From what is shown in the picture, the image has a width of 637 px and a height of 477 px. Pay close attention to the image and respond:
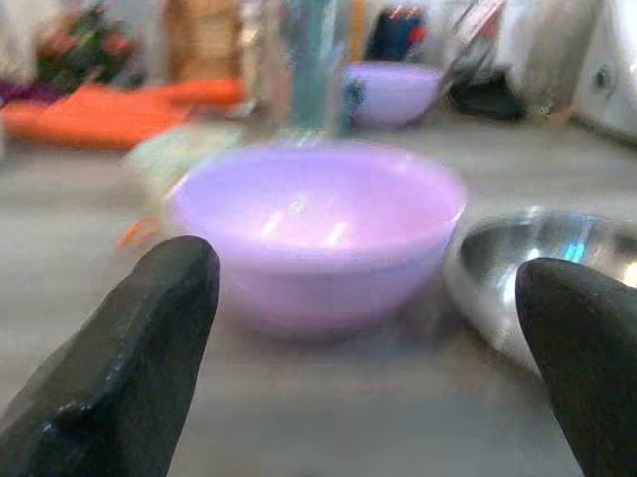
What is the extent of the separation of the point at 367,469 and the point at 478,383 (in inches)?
2.61

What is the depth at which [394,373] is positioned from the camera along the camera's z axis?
207 millimetres

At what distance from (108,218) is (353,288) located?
0.234 metres

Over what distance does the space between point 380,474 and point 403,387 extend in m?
0.043

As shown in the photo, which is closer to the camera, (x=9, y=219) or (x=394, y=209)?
(x=394, y=209)

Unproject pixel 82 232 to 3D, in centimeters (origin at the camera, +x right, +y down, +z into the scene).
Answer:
(-16.5, -0.4, 32.7)

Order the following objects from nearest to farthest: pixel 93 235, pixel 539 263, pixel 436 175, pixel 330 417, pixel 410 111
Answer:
pixel 539 263 → pixel 330 417 → pixel 436 175 → pixel 93 235 → pixel 410 111

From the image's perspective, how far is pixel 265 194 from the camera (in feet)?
0.921

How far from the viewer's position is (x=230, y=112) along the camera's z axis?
64.5 centimetres

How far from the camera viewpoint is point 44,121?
481mm

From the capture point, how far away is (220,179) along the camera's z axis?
26.1cm

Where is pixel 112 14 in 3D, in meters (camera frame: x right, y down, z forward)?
(-0.279, -0.305, 0.633)

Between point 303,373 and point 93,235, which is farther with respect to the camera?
point 93,235

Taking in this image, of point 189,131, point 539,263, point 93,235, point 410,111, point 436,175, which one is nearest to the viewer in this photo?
point 539,263

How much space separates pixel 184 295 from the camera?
3.11 inches

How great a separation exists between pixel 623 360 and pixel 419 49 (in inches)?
25.91

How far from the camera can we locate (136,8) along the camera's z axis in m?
0.660

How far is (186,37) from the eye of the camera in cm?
64.5

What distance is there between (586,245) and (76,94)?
1.782ft

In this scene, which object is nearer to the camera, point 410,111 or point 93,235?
point 93,235

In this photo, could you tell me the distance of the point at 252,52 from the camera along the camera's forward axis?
0.638 m

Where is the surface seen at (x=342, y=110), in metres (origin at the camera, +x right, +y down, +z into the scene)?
(0.023, -0.124, 0.442)

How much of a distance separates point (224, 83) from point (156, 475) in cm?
64.1
